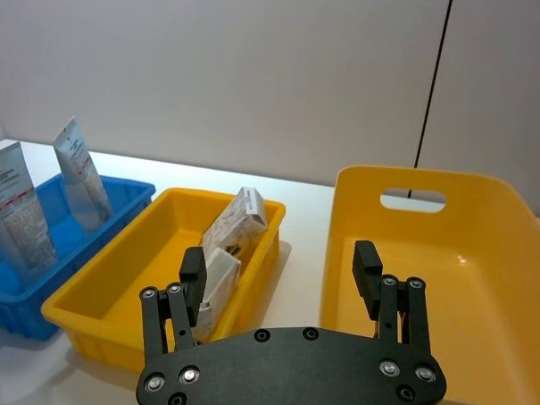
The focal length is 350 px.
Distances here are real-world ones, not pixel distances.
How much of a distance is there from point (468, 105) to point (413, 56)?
100 millimetres

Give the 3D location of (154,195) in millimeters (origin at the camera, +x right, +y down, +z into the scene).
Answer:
(-201, -12, 609)

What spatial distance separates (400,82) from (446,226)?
0.208m

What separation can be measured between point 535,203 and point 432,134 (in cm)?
19.1

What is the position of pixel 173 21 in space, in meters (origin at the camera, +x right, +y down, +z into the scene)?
(-0.154, -0.287, 0.553)

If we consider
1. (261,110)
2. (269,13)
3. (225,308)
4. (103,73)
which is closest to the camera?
(225,308)

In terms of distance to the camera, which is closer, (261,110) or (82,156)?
(82,156)

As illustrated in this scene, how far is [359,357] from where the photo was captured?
0.363ft

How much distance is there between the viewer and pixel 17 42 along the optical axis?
0.673 metres

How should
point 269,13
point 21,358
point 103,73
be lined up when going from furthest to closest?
point 103,73
point 269,13
point 21,358

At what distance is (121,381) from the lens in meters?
0.330

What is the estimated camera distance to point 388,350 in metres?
0.113

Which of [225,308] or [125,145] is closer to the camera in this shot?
[225,308]

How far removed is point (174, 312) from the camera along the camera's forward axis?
0.139 metres

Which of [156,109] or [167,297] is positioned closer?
[167,297]

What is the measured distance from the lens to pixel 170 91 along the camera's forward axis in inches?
24.75

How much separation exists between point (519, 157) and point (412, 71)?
0.645ft

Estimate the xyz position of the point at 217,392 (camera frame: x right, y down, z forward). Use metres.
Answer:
(-0.015, 0.055, 0.101)

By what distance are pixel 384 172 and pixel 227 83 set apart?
30.3 cm

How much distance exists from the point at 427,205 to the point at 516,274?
0.706ft

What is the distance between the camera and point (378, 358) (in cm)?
11.0

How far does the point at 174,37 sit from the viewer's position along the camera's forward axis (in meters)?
0.568

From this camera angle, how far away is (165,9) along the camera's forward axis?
0.546 metres
